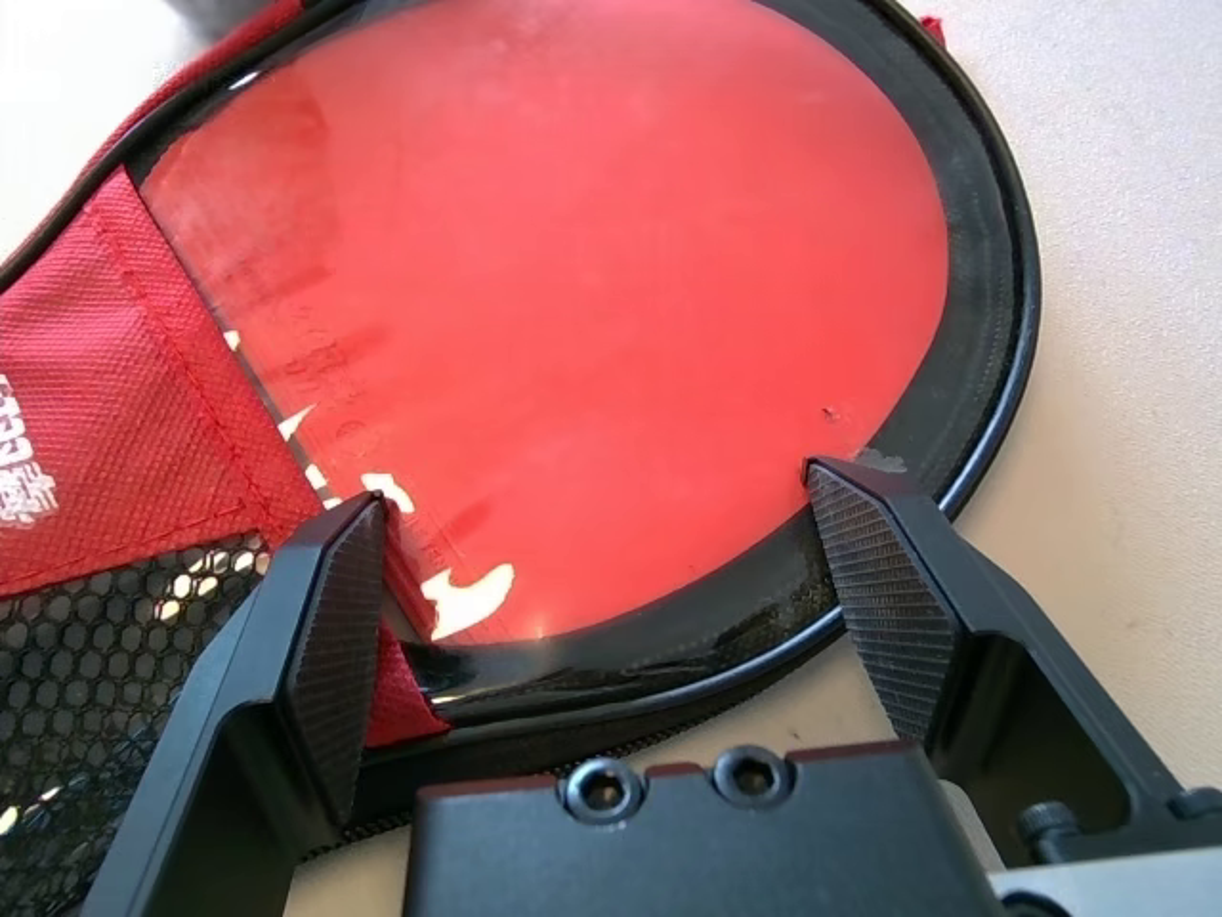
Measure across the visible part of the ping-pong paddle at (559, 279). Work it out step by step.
Physical size ~ 13.6 cm
Edge pixels: (302, 444), (868, 82)
Apparent size = sqrt((868 - 302)**2 + (444 - 82)**2) = 672 px
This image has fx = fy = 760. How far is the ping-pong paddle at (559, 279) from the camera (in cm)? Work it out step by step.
Depth = focal length * physical size / apparent size = 760 * 13.6 / 672 = 15.4 cm
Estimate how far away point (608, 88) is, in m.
0.15
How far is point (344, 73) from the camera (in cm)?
16.4
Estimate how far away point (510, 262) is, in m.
0.14
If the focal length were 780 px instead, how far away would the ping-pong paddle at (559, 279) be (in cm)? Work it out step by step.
Depth = focal length * physical size / apparent size = 780 * 13.6 / 672 = 15.8 cm
